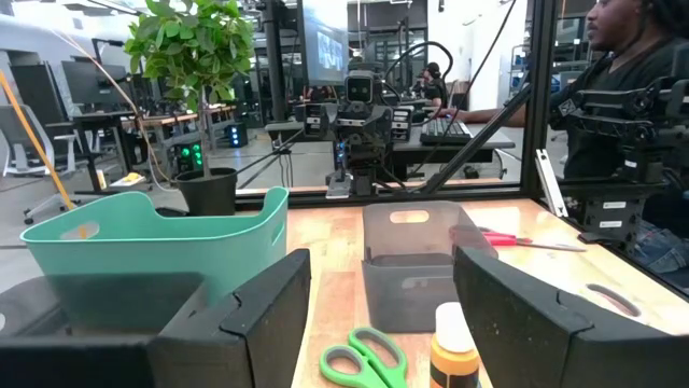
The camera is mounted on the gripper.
Can you tell me how I should move the hand, sideways, vertically and forward or back, to get to the yellow-labelled bottle near (455, 362)?
Answer:
Right: 6.1 cm, down: 12.6 cm, forward: 8.2 cm.
How far am I from the white cap, measured at the fingertips?
Answer:
15.8 cm.
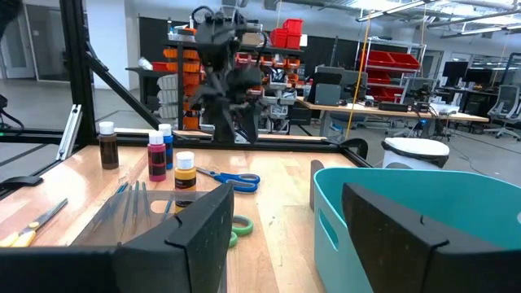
How far am I from the white cap near (185, 155), measured at the fingertips?
Answer:
34.7 cm.
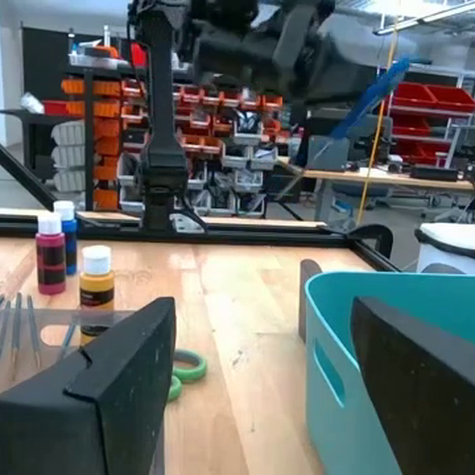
How far am I from the white cap near (96, 252), measured at the fingertips?
Answer:
34.9 cm.
